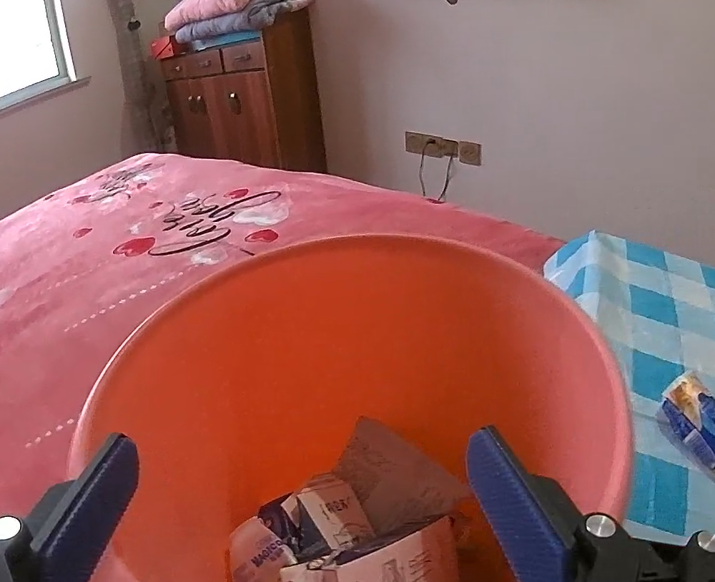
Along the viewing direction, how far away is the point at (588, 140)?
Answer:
Depth: 1.325m.
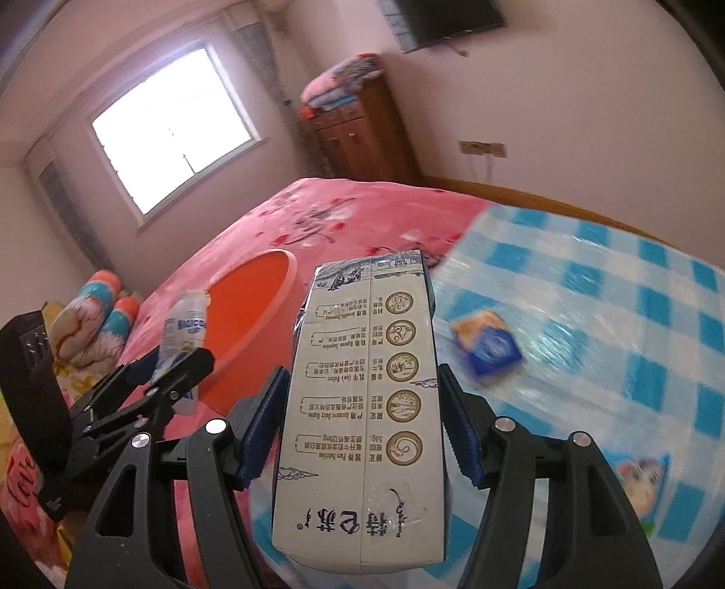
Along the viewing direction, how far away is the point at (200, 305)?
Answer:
Depth: 0.177m.
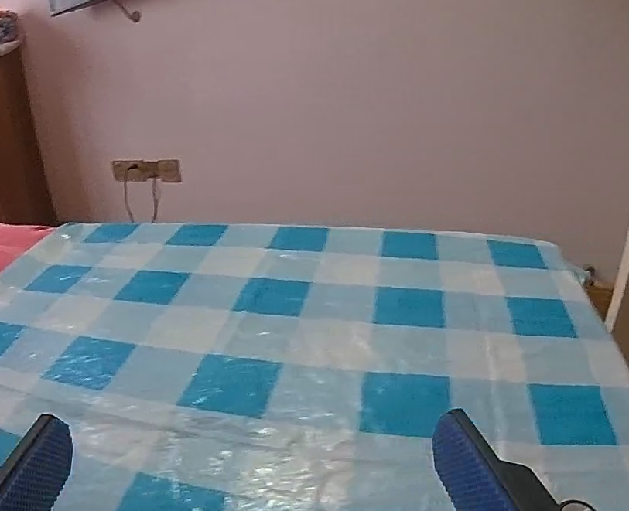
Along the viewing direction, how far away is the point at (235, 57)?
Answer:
Depth: 1.470m.
